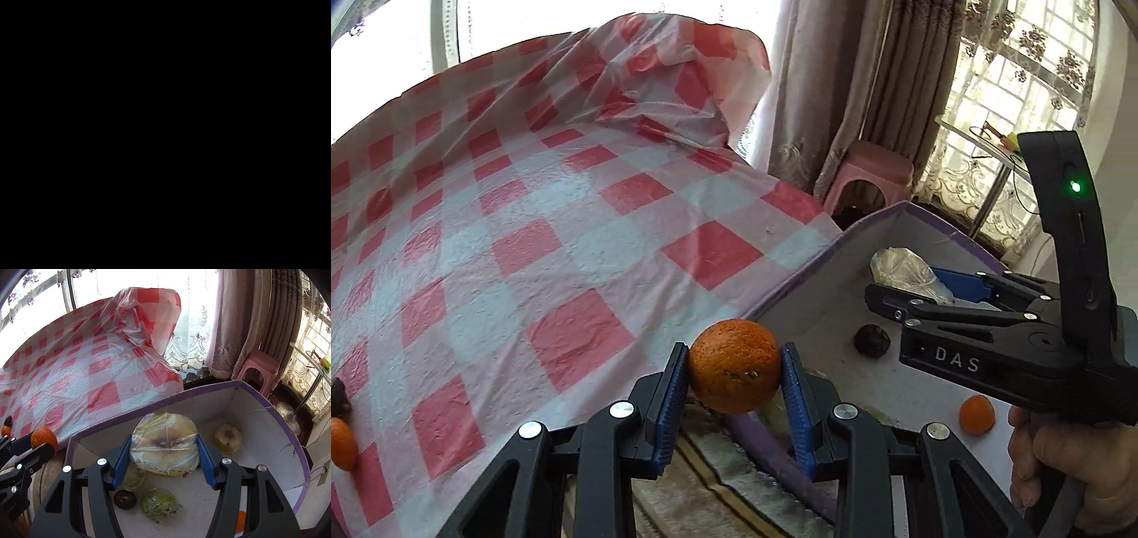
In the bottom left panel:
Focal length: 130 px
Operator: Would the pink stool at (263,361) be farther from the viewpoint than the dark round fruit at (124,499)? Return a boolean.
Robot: True
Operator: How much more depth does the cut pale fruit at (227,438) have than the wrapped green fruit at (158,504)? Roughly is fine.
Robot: Just about 7 cm.
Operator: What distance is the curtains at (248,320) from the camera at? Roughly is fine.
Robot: 59 cm, roughly.
